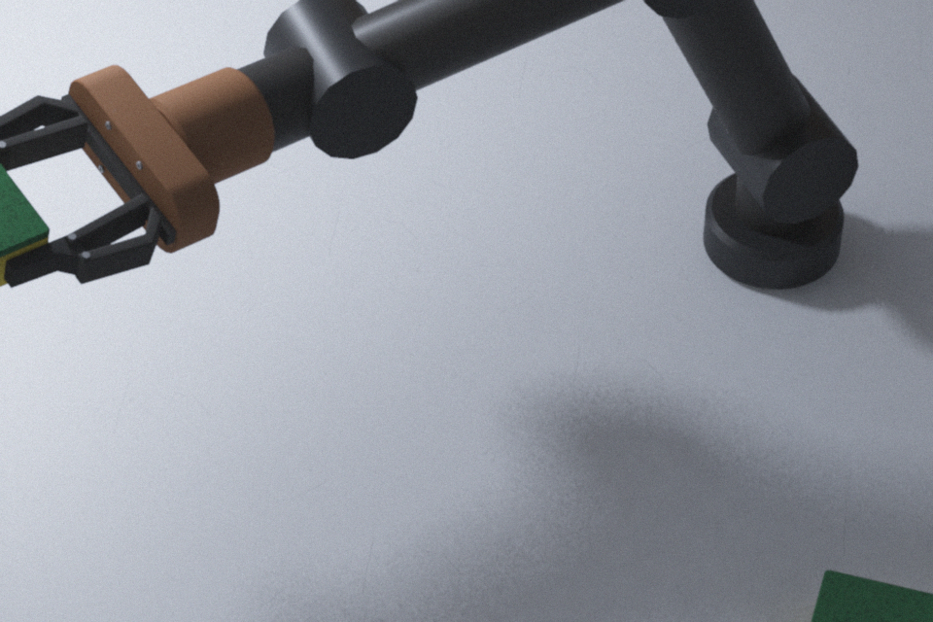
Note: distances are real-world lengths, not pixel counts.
Give an estimate of the distance between the spot at <781, 270> and the spot at <360, 28>. Answer in a sentence. They're about 1.2 ft apart.
Give an estimate of the distance between the spot at <650, 517> and the spot at <792, 530>. Answer in a sentence. They're about 0.3 ft apart.
Give an estimate of the distance between the spot at <767, 321> and the spot at <858, 587>. Answer in a sentence. They're about 0.9 ft apart.
The spot at <792, 530> is how far from the camera? Tell me briefly. About 5.5 ft.
